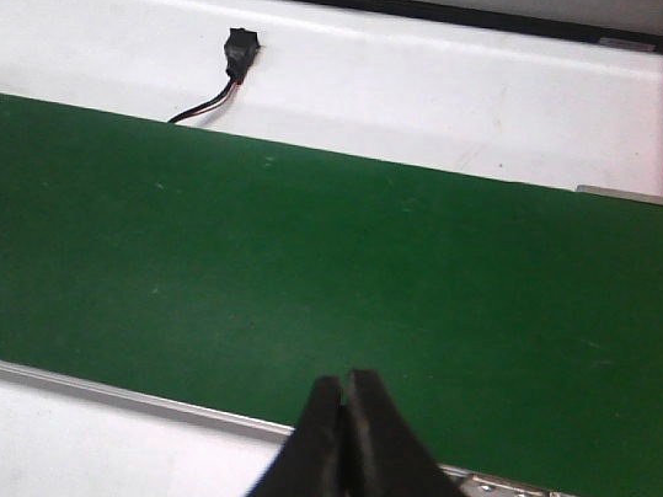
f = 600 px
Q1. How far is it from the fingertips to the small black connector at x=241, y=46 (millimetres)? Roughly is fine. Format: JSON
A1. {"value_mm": 378}

